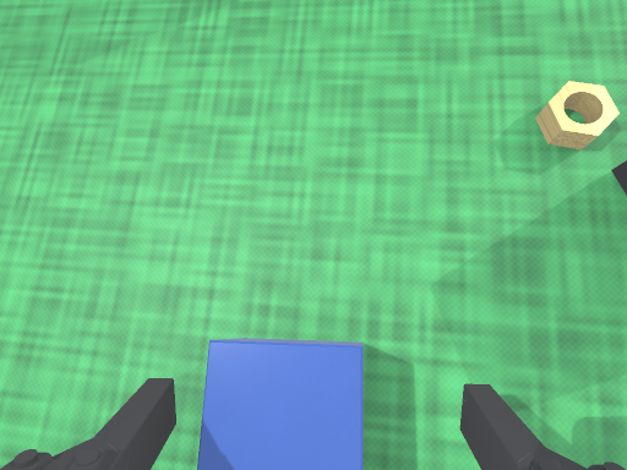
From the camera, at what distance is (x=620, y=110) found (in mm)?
180

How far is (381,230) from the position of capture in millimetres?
180

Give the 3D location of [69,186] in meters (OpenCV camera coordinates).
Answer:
(-0.135, -0.027, 0.207)

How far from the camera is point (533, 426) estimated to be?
0.500 feet

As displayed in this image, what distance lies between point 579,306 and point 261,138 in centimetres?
16.9

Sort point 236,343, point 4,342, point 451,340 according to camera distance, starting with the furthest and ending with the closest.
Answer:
point 4,342
point 451,340
point 236,343

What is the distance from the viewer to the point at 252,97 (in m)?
0.207

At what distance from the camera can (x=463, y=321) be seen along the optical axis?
0.165m

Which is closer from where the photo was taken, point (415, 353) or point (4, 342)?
point (415, 353)

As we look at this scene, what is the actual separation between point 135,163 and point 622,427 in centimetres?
25.6

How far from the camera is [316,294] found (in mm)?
176

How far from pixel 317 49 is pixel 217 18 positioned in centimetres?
6.6

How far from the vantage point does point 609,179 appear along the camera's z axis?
0.173 m

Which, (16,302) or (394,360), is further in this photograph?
(16,302)

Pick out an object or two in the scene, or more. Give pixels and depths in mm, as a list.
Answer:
- nut (579, 102): 177 mm

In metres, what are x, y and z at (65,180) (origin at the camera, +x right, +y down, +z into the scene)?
(-0.138, -0.030, 0.209)

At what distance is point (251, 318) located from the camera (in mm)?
177

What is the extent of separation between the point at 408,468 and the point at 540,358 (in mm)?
72
